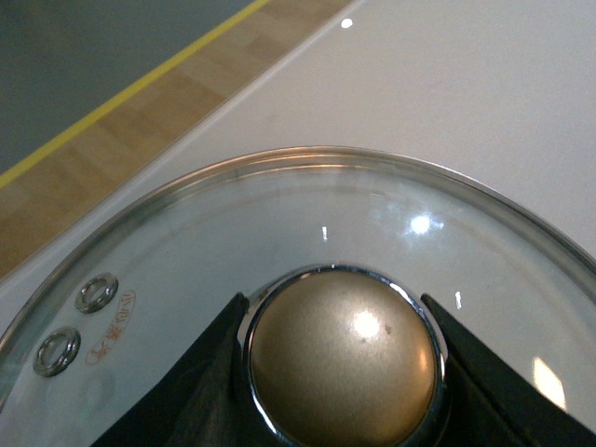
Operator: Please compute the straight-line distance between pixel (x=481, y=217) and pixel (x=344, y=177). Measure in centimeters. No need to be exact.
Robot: Approx. 7 cm.
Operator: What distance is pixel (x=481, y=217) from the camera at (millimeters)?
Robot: Approx. 171 mm.
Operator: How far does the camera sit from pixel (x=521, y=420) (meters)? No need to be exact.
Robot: Approx. 0.06 m.
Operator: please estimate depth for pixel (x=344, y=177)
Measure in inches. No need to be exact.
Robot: Approx. 7 in.
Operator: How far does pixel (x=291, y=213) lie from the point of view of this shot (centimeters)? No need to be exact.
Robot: Approx. 18 cm.
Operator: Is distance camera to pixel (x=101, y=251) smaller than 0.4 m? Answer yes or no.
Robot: Yes.
